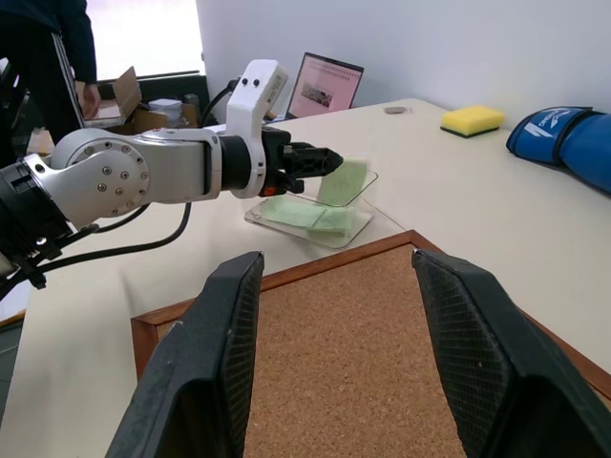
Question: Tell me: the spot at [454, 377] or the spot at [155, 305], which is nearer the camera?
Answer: Looks like the spot at [454, 377].

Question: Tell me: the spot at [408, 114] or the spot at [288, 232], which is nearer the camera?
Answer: Looks like the spot at [288, 232].

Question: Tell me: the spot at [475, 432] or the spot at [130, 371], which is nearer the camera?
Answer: Looks like the spot at [475, 432].

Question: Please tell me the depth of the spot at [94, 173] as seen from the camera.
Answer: Depth: 25.7 centimeters.

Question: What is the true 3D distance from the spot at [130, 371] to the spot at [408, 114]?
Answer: I get 73.4 centimeters.

